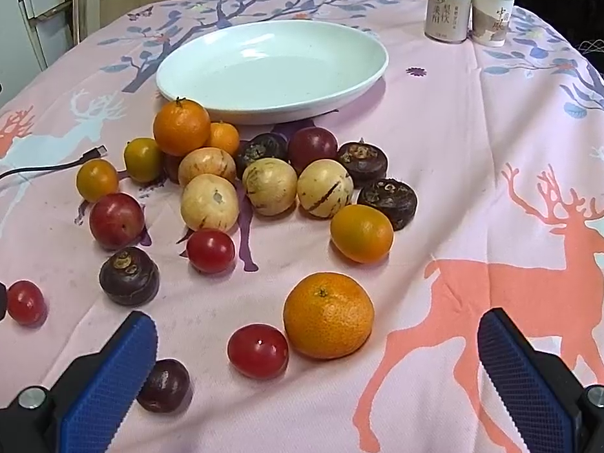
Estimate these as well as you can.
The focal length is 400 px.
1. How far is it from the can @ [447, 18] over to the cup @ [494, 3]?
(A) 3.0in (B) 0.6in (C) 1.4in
(A)
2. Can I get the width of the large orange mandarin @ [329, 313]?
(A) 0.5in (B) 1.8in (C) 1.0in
(B)
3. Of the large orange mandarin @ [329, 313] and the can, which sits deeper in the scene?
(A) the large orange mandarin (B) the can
(B)
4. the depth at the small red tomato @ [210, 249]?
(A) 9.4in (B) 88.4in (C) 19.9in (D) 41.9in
(A)
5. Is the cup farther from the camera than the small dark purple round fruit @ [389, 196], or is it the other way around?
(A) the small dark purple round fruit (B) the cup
(B)
